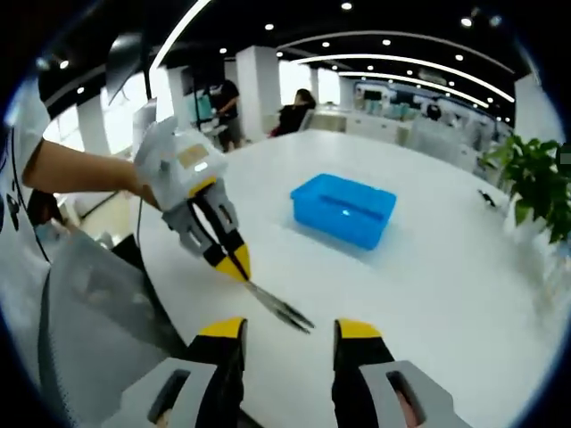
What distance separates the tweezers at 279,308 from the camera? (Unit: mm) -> 217 mm
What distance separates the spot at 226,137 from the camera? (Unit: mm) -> 2305 mm
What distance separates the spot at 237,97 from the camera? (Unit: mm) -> 2141 mm
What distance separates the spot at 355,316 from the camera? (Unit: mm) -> 199 mm
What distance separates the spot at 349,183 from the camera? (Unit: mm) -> 364 mm
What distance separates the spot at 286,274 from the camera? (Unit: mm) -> 260 mm
